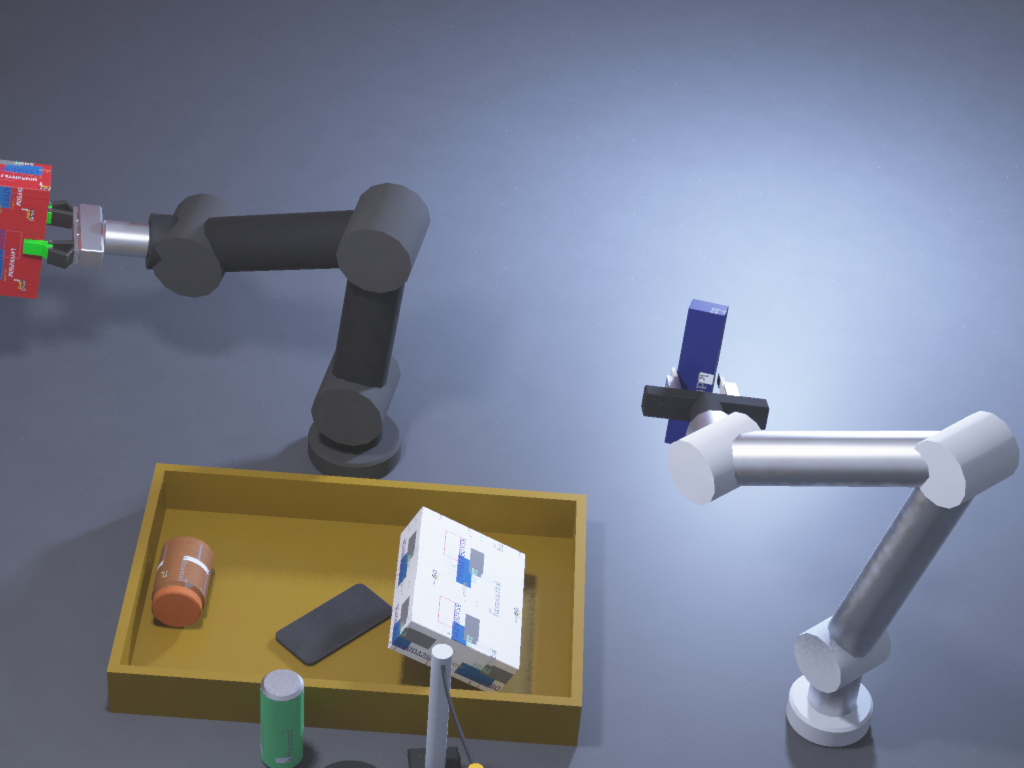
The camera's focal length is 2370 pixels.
**Question:** Camera-to-jar near x=182, y=581 range (cm)?
**Answer:** 312 centimetres

**Question:** What distance separates the phone near x=334, y=624 from the camera (cm)?
**Answer:** 316 centimetres

**Question:** Is the box near x=458, y=600 less than 200 centimetres out from the lens?
**Answer:** Nope

**Question:** i need the depth for the can near x=282, y=718
Measure in cm.
**Answer:** 291 centimetres

**Question:** Next, the distance between the phone near x=334, y=624 and the jar near x=182, y=581. Measure in cm.
**Answer:** 21 centimetres

**Question:** How far is the spot at pixel x=758, y=452 from me, looking through this camera (cm)?
**Answer:** 277 centimetres

**Question:** Pick the farther one: the spot at pixel x=432, y=743 or the spot at pixel x=739, y=347.
**Answer:** The spot at pixel x=739, y=347

